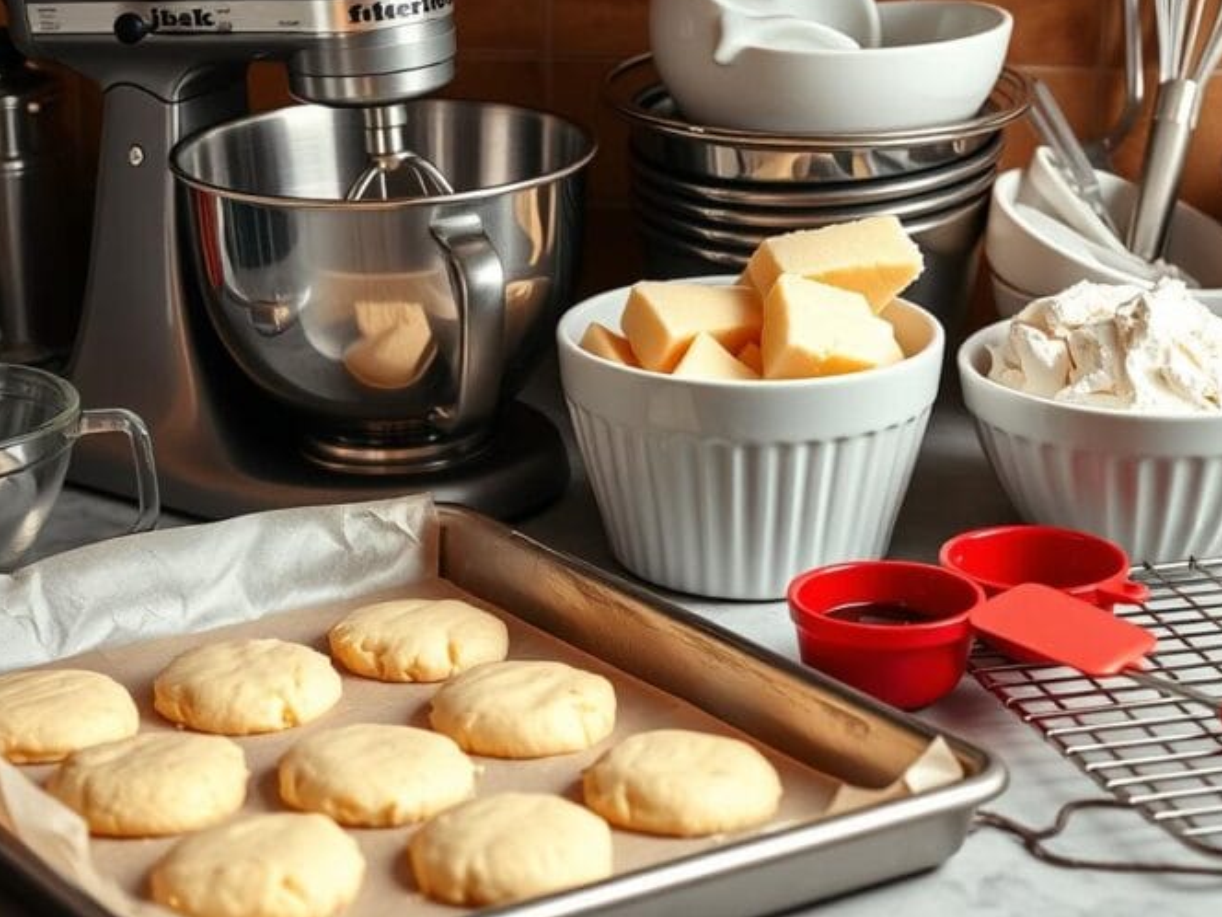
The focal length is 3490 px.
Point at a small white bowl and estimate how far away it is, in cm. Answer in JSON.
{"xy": [748, 459], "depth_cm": 171.7}
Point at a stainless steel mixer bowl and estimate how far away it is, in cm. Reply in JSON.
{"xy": [387, 271], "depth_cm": 178.2}
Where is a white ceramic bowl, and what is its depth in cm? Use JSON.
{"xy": [1145, 457], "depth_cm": 174.0}
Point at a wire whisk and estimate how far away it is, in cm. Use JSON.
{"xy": [1198, 19], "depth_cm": 205.5}
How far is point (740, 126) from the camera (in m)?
1.93
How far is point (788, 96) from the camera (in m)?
1.90
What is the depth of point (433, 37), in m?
1.81
